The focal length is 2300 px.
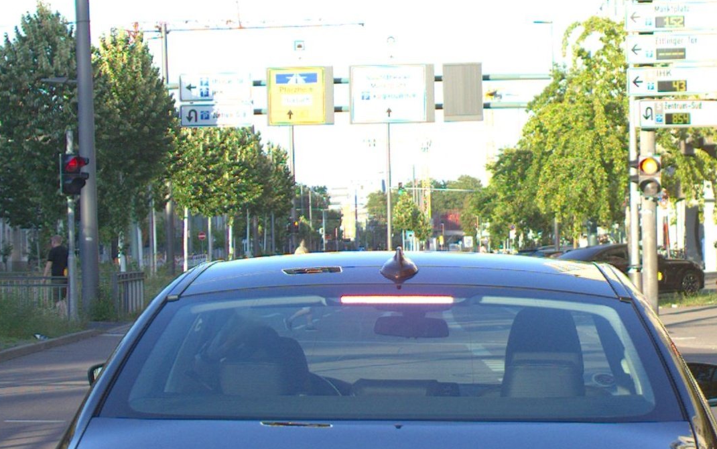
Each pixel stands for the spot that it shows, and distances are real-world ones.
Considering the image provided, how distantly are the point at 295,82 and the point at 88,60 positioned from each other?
24.1m

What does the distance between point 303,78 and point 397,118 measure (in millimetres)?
3321

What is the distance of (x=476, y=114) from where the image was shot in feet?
246

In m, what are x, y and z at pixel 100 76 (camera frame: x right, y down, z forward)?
(-5.80, -3.29, 51.63)

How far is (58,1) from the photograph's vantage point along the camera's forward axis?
52.3m

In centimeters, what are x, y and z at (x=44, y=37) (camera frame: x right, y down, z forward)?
(-712, -422, 5221)

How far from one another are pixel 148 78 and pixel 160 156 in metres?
2.20

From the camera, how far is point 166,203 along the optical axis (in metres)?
72.4

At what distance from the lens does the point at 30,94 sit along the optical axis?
2033 inches

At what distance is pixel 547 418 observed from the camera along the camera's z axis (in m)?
5.14

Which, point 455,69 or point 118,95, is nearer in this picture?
point 118,95

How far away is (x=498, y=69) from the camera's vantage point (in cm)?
7501

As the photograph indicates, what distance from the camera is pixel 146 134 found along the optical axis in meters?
62.2

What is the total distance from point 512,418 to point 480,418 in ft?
0.33

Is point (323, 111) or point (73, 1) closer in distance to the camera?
point (73, 1)

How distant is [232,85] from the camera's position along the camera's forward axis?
75336 mm

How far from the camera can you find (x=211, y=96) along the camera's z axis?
247 ft

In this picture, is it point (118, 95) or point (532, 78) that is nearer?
point (118, 95)

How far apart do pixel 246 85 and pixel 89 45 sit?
23.6 m

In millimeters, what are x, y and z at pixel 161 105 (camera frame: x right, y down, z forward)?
(-5332, -3195, 62042)

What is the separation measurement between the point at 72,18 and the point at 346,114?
25.6 meters
